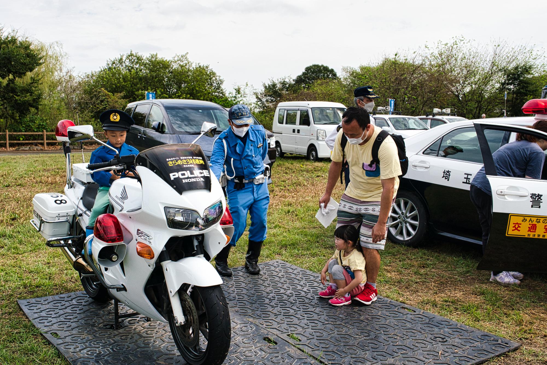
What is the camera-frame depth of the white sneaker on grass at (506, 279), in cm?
469.5
